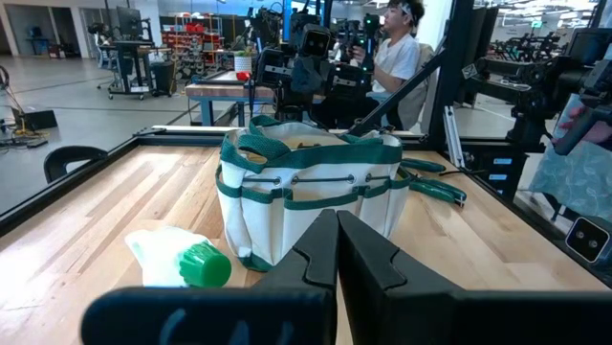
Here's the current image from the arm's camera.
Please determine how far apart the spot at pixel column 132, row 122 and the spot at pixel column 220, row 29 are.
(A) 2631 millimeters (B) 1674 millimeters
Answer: (B)
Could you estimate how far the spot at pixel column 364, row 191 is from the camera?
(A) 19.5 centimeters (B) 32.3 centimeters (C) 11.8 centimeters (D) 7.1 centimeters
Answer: (B)
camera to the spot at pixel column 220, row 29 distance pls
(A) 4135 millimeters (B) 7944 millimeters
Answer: (A)
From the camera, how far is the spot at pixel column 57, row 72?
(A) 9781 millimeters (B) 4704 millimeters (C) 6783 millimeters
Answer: (B)
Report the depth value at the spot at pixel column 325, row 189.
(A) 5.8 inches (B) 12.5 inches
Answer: (B)
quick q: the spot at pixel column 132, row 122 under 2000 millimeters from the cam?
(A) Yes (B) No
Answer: (B)
